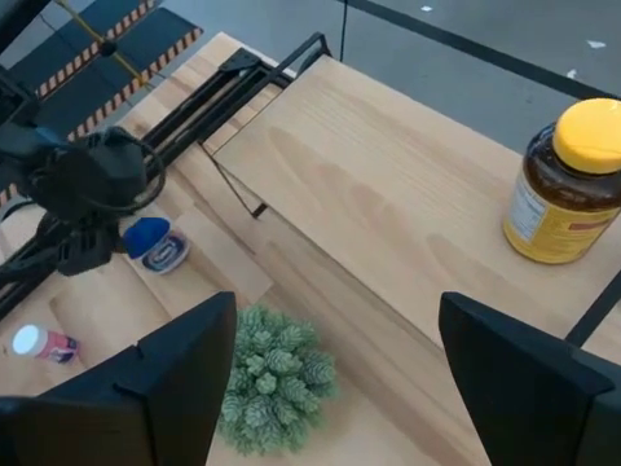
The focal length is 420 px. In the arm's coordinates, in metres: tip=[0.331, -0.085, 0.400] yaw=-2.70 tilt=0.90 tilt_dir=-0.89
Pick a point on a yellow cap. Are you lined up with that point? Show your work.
Yellow cap: pixel (600, 135)
Where the gripper would land if lowered straight down: (422, 431)
Gap right in the picture ≈ 0.138 m
Gap up in the picture ≈ 0.140 m
Picture right, in the arm's axes = (cos(yaw), sin(yaw)) = (cos(-2.70), sin(-2.70)) = (-0.904, -0.427)
Picture up, in the arm's axes = (-sin(yaw), cos(yaw)) = (0.427, -0.904)
Move = gap right × picture right + gap up × picture up = 0.138 × (-0.904, -0.427) + 0.140 × (0.427, -0.904) = (-0.065, -0.185) m
Goal = tip + move = (0.331, -0.085) + (-0.065, -0.185) = (0.266, -0.270) m
Length of the move = √((-0.065)² + (-0.185)²) = 0.196 m
Lined up (within 0.02 m)? 0.196 ≥ 0.02, so no
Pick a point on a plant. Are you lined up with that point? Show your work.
Plant: pixel (282, 379)
Where the gripper would land if lowered straight down: (422, 431)
Gap right in the picture ≈ -0.116 m
Gap up in the picture ≈ 0.037 m
Picture right, in the arm's axes = (cos(yaw), sin(yaw)) = (cos(-2.70), sin(-2.70)) = (-0.904, -0.427)
Picture up, in the arm's axes = (-sin(yaw), cos(yaw)) = (0.427, -0.904)
Move = gap right × picture right + gap up × picture up = -0.116 × (-0.904, -0.427) + 0.037 × (0.427, -0.904) = (0.121, 0.016) m
Goal = tip + move = (0.331, -0.085) + (0.121, 0.016) = (0.452, -0.069) m
Length of the move = √(0.121² + 0.016²) = 0.122 m
Lined up (within 0.02 m)? 0.122 ≥ 0.02, so no
